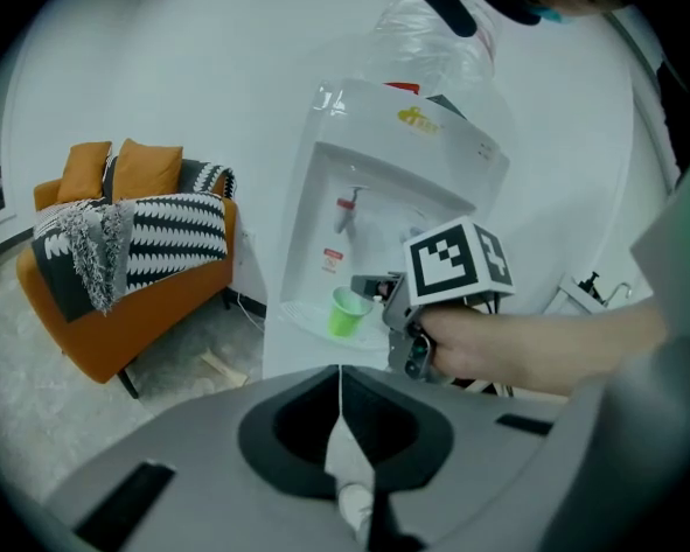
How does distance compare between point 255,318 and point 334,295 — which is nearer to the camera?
point 334,295

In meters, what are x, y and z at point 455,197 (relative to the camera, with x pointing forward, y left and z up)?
(0.217, -0.158, 0.113)

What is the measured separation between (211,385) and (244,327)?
295 mm

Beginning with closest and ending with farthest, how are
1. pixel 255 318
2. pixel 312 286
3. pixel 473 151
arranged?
pixel 473 151, pixel 312 286, pixel 255 318

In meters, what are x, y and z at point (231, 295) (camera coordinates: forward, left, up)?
(0.780, 0.559, -0.096)

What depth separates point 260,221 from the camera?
0.607 m

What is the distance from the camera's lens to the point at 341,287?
32.7cm

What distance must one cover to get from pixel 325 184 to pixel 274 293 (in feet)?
0.725

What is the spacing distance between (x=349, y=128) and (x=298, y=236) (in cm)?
17.8

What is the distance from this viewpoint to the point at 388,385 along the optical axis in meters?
0.074

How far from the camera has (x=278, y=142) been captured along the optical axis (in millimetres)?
484

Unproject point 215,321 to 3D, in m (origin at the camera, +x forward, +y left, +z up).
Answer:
(0.699, 0.604, -0.210)

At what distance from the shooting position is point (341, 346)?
35.4cm

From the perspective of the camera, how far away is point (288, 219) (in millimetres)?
264

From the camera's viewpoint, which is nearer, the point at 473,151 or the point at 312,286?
the point at 473,151

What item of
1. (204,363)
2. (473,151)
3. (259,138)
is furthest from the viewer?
(204,363)

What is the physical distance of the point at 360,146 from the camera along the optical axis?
20.3 cm

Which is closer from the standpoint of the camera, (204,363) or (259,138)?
(259,138)

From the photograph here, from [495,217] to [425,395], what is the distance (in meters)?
0.611

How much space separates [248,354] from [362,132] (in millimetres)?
821

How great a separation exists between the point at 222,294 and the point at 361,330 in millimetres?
744

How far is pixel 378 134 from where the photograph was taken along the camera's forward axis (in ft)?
0.633

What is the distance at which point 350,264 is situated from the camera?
12.36 inches
